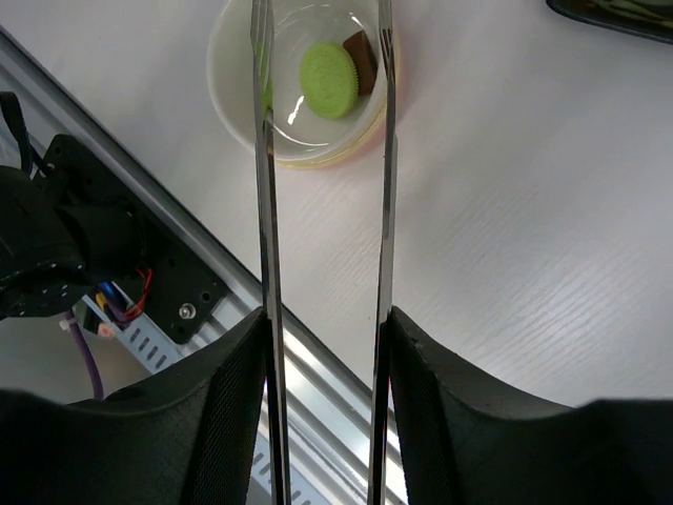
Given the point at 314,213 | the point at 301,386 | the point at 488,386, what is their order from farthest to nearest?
the point at 301,386 > the point at 314,213 > the point at 488,386

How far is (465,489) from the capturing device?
0.062 metres

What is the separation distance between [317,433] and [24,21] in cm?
41.7

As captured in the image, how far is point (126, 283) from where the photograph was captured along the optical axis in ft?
1.128

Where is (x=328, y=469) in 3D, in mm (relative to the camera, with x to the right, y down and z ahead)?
(-6, 174, 333)

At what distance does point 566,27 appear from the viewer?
0.768ft

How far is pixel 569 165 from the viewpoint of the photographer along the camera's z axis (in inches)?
9.69

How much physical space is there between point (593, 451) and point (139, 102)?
366mm

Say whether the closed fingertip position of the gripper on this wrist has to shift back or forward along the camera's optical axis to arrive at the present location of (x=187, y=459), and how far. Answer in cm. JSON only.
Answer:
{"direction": "back", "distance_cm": 8.8}

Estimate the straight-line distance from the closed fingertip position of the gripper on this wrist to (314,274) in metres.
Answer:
0.158

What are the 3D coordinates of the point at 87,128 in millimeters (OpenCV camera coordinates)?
(-208, -106, 341)

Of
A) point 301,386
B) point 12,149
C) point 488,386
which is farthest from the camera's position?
point 12,149

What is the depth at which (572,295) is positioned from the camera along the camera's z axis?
0.259m

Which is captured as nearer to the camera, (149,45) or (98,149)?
(149,45)

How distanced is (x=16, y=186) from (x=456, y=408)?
27.0 centimetres

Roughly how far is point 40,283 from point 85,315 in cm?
16.7

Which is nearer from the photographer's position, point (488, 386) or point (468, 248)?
point (488, 386)

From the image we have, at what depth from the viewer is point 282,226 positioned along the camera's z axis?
307 millimetres

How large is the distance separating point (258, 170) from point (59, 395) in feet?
1.053

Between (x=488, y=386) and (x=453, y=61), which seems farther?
(x=453, y=61)

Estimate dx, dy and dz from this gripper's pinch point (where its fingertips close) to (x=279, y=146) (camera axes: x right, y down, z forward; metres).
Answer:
(-0.032, -0.088, 0.107)

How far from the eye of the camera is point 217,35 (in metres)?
0.237

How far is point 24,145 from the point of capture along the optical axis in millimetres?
300

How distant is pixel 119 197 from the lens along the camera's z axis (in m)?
0.332

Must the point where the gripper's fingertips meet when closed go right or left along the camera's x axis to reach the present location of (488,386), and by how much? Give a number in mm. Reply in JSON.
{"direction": "right", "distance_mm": 33}

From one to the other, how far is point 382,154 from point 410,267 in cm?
8.0

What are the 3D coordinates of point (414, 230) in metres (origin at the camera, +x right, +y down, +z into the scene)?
(0.053, -0.017, 0.280)
